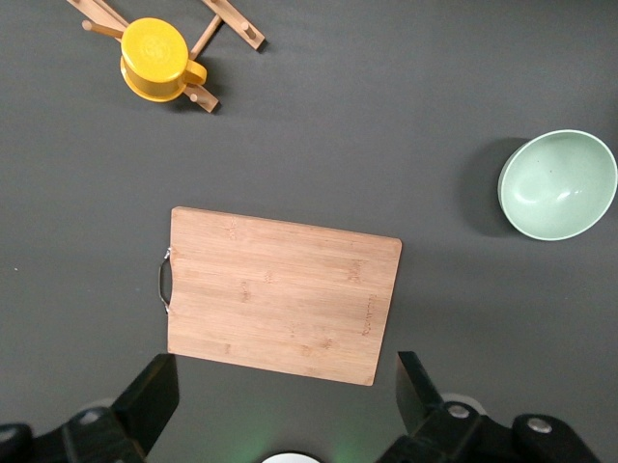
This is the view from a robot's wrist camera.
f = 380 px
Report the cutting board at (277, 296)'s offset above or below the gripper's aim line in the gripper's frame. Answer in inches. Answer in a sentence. For the arm to point straight at the cutting board at (277, 296), its up/down shift in the end effector's frame is 2.5 inches down.
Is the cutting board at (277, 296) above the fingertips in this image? Yes.
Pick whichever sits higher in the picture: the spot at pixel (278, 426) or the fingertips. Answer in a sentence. In the picture, the fingertips appear higher than the spot at pixel (278, 426).
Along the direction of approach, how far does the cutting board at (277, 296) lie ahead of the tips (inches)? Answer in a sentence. Counting only the direction the gripper points, the cutting board at (277, 296) is ahead of the jaw tips by 15.2 inches.
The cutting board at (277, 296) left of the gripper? Yes
